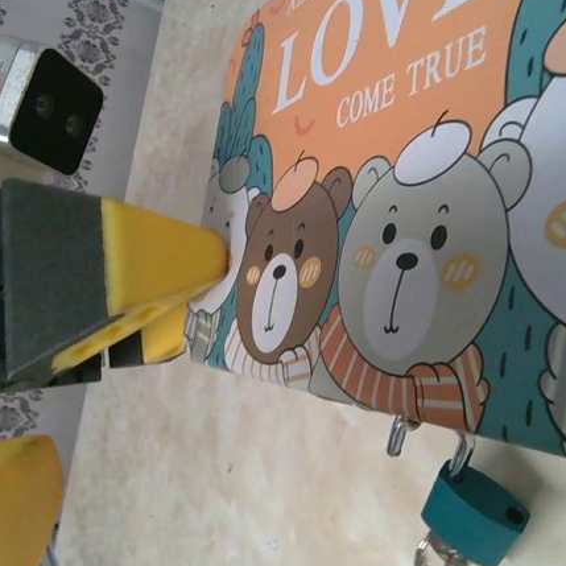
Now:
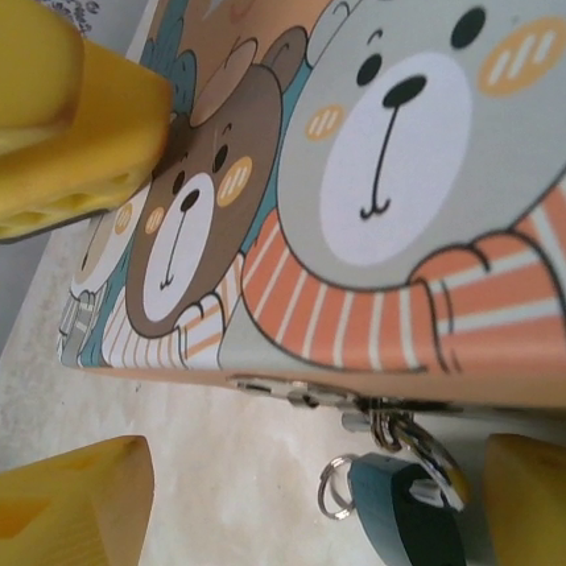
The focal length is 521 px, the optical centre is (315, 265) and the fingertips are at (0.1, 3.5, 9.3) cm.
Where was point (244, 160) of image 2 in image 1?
[315, 259]
